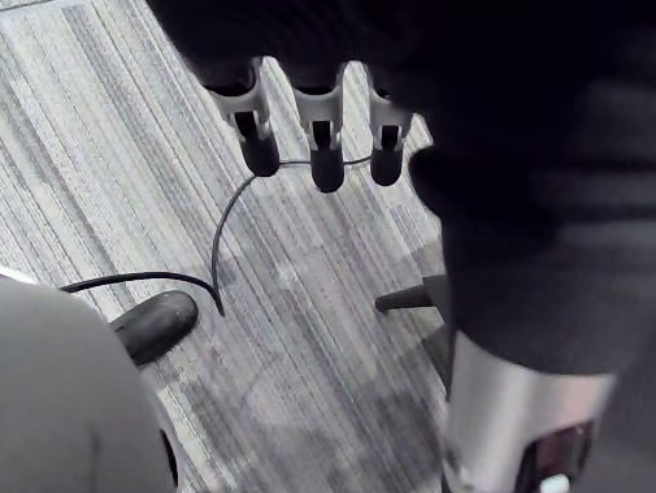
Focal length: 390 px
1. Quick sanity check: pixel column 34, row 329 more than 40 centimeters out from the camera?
no
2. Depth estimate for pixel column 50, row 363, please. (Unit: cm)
17.4
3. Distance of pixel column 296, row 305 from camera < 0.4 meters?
no
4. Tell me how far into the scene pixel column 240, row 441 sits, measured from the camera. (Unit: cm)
59.9
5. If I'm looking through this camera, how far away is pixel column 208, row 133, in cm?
63.8
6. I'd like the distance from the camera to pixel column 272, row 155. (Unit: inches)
7.2
